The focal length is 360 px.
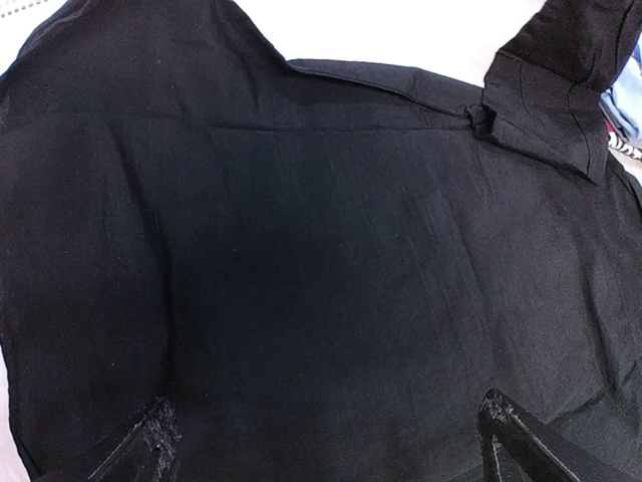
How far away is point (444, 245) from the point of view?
0.245 meters

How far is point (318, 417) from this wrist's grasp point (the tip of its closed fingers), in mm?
108

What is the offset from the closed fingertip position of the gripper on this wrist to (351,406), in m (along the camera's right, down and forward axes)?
(0.016, 0.047, 0.101)

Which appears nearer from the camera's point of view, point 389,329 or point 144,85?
point 144,85

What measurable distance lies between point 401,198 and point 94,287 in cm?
21.0

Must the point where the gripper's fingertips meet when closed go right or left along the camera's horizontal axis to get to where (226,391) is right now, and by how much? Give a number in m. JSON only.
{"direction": "left", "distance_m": 0.056}

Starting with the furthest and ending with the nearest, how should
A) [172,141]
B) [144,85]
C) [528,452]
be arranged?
[172,141], [144,85], [528,452]

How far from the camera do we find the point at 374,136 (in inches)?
10.41

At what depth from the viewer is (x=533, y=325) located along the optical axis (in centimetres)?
23.7

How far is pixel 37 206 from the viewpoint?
147 mm

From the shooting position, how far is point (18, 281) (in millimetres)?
156

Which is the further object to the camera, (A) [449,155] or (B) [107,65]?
(A) [449,155]

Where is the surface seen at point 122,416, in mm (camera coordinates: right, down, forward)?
(-115, 101, 166)

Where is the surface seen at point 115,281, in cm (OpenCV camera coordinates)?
(-11.4, 2.2, 17.3)

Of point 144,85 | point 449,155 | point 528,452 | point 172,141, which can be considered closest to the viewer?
point 528,452

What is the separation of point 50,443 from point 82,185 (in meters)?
0.155

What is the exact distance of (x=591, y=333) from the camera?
0.805 ft

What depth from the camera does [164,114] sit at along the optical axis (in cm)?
18.7

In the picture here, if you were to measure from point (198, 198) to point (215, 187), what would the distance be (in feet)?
0.044

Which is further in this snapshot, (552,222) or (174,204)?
(552,222)

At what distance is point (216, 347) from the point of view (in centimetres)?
19.2

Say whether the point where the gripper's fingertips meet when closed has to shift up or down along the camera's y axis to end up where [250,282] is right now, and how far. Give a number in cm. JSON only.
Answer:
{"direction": "up", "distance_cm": 2.6}

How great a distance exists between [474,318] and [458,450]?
3.63 inches

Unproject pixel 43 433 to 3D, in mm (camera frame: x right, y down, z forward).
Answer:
(-166, 114, 143)

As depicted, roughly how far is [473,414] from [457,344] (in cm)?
5.0

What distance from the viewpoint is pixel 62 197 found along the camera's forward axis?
0.152m

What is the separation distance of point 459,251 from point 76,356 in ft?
0.865
